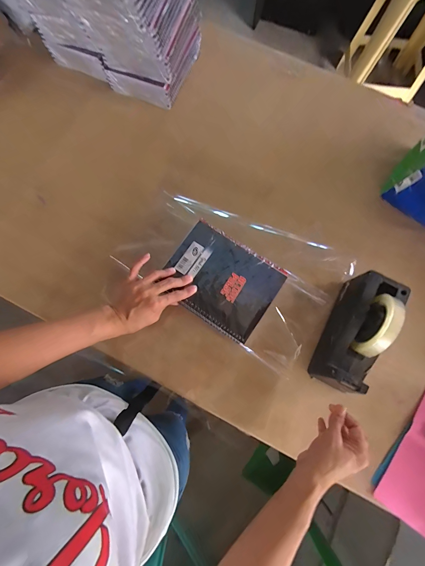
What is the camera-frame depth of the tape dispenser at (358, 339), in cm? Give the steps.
Edge pixels: (385, 276), (334, 388)
Actual size across the line of sight: about 20.6 cm
Size in pixels = sqrt((385 - 334)^2 + (388 - 276)^2) = 123 px
Focal length: about 260 px
Depth = focal length * actual size / size in pixels = 260 * 20.6 / 123 = 43.5 cm
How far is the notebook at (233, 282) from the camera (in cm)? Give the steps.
Edge pixels: (176, 250), (266, 310)
Actual size across the line of sight: about 19.7 cm
Size in pixels = sqrt((266 - 176)^2 + (310 - 250)^2) = 108 px
Depth = focal length * actual size / size in pixels = 260 * 19.7 / 108 = 47.4 cm
